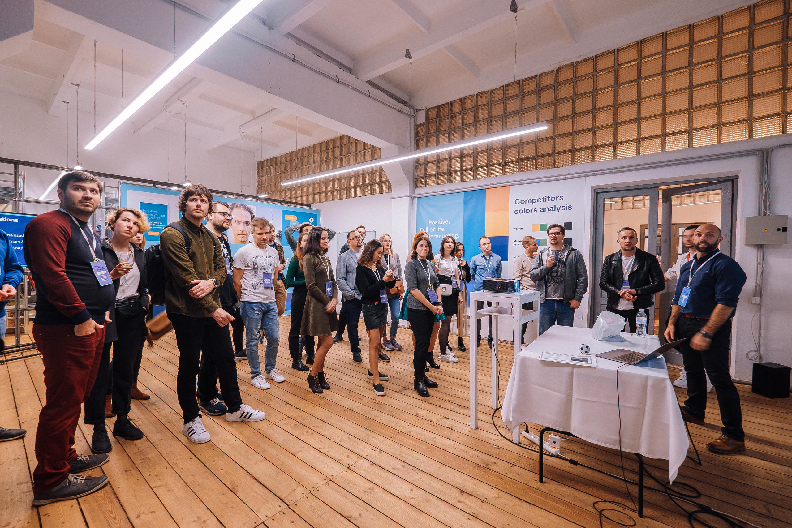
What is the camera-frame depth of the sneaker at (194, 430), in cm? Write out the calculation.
Edge pixels: (192, 419), (205, 442)
Physical span across the view ≈ 20.2 cm
Span in the image = √((205 − 192)² + (442 − 419)²) = 26 px
Focal length ≈ 330 px
Depth = focal length × physical span ÷ span in the image = 330 × 20.2 ÷ 26 = 256.4 cm
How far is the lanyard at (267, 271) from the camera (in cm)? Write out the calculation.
Edge pixels: (267, 253), (268, 288)
Physical span across the view ≈ 36.0 cm
Span in the image = √((268 − 267)² + (288 − 253)²) = 35 px
Depth = focal length × physical span ÷ span in the image = 330 × 36.0 ÷ 35 = 339.4 cm
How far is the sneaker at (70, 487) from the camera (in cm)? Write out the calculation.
Edge pixels: (34, 495), (108, 480)
Physical span across the view ≈ 43.4 cm
Span in the image = √((108 − 34)² + (495 − 480)²) = 76 px
Depth = focal length × physical span ÷ span in the image = 330 × 43.4 ÷ 76 = 188.4 cm
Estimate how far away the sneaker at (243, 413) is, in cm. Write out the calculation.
Edge pixels: (226, 413), (264, 413)
Physical span across the view ≈ 32.9 cm
Span in the image = 264 − 226 = 38 px
Depth = focal length × physical span ÷ span in the image = 330 × 32.9 ÷ 38 = 285.7 cm
